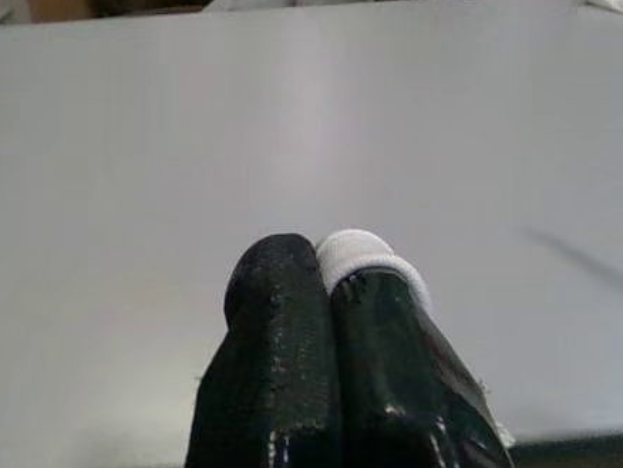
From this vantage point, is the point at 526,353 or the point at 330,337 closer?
the point at 330,337

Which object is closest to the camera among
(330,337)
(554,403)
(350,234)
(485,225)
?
(330,337)

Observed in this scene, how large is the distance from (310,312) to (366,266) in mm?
13

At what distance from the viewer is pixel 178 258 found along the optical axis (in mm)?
289

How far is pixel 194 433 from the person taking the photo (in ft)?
0.208

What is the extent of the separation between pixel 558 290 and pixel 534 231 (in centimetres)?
5.1

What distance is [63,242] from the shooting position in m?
0.301

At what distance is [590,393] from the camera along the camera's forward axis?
222 mm

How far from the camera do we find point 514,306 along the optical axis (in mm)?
265

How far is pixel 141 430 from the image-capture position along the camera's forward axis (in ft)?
0.673

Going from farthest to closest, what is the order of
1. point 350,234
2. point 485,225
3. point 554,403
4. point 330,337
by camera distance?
point 485,225 → point 554,403 → point 350,234 → point 330,337

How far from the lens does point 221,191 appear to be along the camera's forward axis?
0.344 metres

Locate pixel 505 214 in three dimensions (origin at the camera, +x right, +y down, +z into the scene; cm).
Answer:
(10.7, -1.1, 33.0)

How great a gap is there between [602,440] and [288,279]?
182 millimetres

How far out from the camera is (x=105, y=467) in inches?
7.59

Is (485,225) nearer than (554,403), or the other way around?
(554,403)

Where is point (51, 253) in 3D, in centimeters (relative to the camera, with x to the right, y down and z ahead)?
(-13.4, 1.1, 29.3)

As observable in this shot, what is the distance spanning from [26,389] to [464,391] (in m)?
0.205

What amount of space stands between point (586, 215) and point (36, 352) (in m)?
0.288

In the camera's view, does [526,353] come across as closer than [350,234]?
No

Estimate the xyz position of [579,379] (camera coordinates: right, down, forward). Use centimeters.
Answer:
(10.1, 5.5, 22.8)

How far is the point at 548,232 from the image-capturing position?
0.315 meters

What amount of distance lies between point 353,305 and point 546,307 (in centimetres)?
21.6
